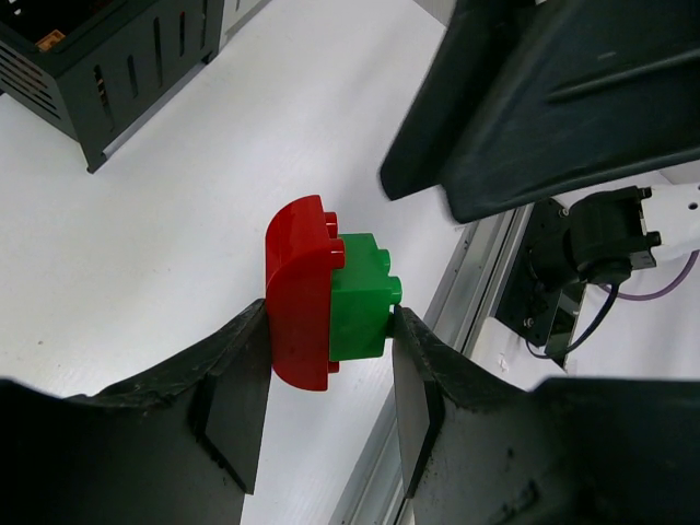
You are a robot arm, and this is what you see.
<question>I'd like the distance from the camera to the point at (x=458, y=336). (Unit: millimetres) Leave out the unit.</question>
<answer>482</answer>
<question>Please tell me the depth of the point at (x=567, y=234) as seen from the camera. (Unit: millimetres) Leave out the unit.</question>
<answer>475</answer>
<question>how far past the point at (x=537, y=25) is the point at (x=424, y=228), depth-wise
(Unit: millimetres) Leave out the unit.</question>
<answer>399</answer>
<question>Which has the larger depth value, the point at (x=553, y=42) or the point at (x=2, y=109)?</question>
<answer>point at (x=2, y=109)</answer>
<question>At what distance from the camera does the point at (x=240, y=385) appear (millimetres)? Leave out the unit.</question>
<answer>101</answer>
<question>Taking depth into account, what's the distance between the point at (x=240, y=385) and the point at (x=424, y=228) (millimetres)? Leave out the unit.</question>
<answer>419</answer>
